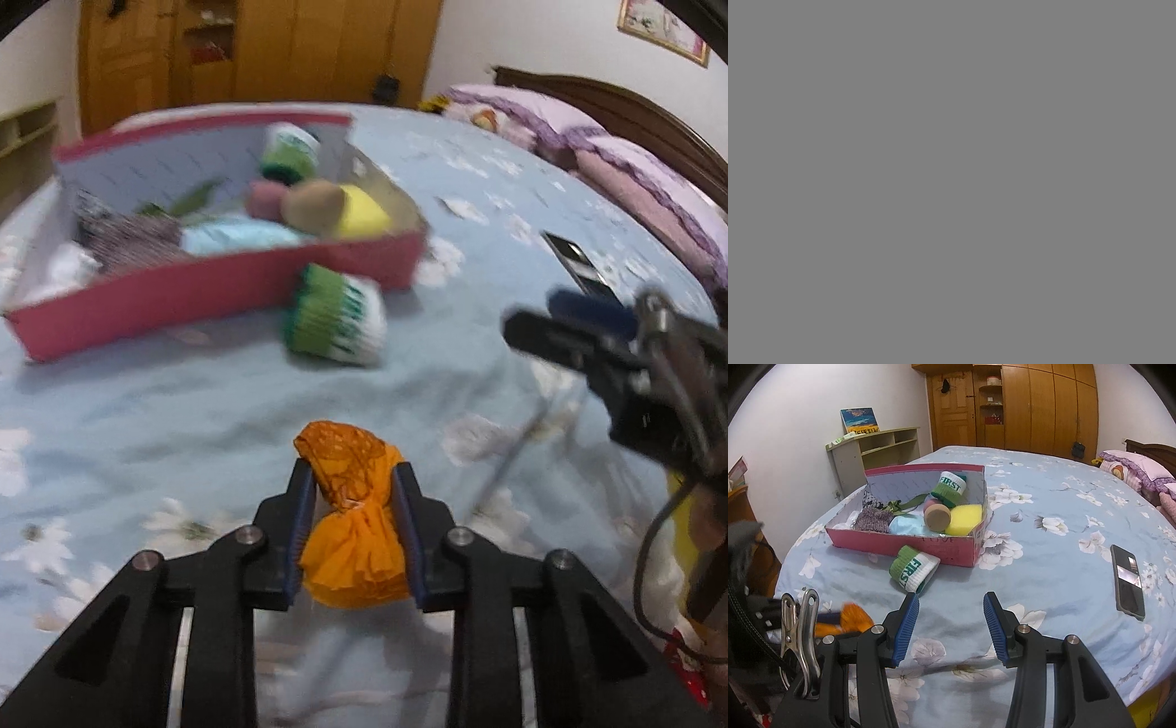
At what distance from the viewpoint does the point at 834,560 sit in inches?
10.20

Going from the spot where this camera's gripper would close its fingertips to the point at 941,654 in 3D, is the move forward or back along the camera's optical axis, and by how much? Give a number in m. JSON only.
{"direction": "forward", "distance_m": 0.021}

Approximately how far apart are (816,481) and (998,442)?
8.648 feet

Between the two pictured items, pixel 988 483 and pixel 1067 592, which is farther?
pixel 988 483

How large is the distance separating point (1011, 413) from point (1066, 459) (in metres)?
1.626

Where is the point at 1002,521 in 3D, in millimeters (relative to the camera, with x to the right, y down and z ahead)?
(88, -53, 294)

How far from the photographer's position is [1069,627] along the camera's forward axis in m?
0.148

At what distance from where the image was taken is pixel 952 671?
5.32 inches

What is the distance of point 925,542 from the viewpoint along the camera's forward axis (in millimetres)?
214

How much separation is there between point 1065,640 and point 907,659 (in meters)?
0.149

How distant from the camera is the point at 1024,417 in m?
1.849

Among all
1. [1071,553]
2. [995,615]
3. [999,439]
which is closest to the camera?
[995,615]

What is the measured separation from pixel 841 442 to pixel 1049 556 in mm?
1597

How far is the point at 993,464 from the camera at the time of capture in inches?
26.04

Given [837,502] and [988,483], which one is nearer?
[988,483]

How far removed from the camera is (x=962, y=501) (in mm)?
349

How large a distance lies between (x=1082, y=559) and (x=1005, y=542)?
0.447 feet

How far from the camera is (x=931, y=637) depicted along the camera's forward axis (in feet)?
0.541

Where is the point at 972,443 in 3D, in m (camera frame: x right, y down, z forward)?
(0.376, -2.084, 2.847)

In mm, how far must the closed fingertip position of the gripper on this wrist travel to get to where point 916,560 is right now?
94

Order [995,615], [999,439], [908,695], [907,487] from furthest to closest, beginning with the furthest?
[999,439]
[907,487]
[908,695]
[995,615]

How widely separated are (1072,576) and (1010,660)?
0.197 meters

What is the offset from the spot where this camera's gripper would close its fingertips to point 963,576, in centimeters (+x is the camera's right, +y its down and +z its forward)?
(1.3, -0.4, 9.3)

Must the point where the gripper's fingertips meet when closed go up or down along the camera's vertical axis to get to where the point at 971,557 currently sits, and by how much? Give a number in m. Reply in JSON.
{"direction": "up", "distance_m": 0.029}

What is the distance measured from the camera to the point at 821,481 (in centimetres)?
111.0

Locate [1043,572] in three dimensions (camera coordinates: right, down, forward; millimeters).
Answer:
(124, 28, 208)

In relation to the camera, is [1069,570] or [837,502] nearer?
[1069,570]
